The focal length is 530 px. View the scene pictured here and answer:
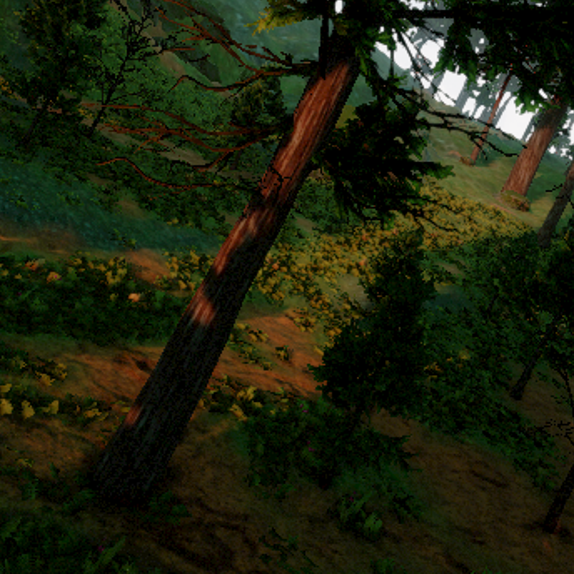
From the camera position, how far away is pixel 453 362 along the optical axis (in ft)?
53.0

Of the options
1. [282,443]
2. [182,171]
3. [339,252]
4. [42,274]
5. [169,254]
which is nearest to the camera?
[282,443]

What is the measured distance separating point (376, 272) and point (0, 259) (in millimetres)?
8750

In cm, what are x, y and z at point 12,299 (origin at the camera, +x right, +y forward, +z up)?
(-498, 1068, -10)

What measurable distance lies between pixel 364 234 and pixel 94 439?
17.2 metres

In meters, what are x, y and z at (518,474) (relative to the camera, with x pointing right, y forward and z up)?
(4.90, 11.45, -3.84)

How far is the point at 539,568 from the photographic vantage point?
29.1 ft

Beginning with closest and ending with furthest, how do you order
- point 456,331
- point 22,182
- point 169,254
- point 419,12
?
point 419,12 → point 22,182 → point 169,254 → point 456,331

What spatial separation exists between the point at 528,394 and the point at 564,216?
31.7 metres

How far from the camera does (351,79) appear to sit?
595 cm

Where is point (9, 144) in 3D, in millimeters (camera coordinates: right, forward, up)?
(-7649, 15440, 4111)

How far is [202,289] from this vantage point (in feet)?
21.4

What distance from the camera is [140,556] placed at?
6165 mm

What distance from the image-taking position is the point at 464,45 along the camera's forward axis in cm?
591

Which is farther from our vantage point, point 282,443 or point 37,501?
point 282,443

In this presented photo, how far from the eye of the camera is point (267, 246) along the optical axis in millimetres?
6435

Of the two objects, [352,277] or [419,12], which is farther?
[352,277]

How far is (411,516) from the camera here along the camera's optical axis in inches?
350

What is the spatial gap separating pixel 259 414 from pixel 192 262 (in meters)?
6.82

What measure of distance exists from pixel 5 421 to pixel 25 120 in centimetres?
1353

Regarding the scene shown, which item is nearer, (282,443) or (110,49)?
(282,443)

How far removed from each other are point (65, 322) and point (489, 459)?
29.5 ft

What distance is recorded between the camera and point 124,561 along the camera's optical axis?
5.78 m
